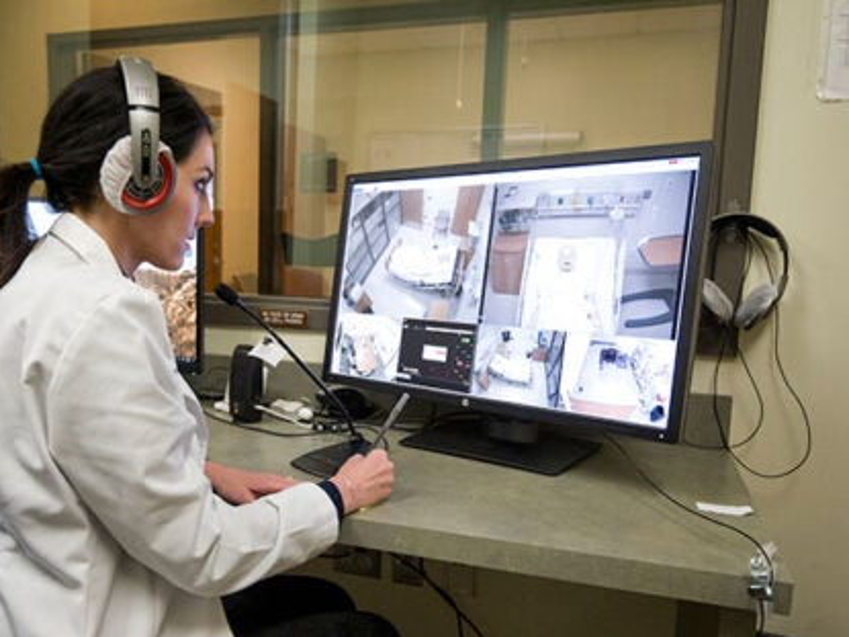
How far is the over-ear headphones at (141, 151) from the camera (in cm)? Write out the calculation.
Opposite edges: (149, 62), (128, 214)
True span parallel to the image plane ≈ 18.5 cm
Span in pixels = sqrt((149 - 128)^2 + (214 - 62)^2) = 153 px
Focal length ≈ 690 px
Distance from the camera = focal length * true span / span in pixels = 690 * 18.5 / 153 = 83.4 cm
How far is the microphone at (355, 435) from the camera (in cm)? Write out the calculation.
Opposite edges: (217, 284), (339, 466)
True span parallel to the image plane ≈ 36.5 cm
Span in pixels = sqrt((339 - 217)^2 + (466 - 284)^2) = 219 px
Distance from the camera = focal length * true span / span in pixels = 690 * 36.5 / 219 = 115.0 cm
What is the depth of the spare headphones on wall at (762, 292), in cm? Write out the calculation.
Opposite edges: (745, 212), (745, 330)
True span parallel to the image plane ≈ 22.2 cm
Span in pixels = 330 - 212 = 118 px
Distance from the camera = focal length * true span / span in pixels = 690 * 22.2 / 118 = 129.8 cm
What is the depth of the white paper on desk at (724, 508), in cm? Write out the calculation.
Opposite edges: (694, 507), (753, 512)
True span parallel to the image plane ≈ 8.3 cm
Span in pixels = sqrt((753 - 694)^2 + (512 - 507)^2) = 59 px
Distance from the camera = focal length * true span / span in pixels = 690 * 8.3 / 59 = 97.1 cm
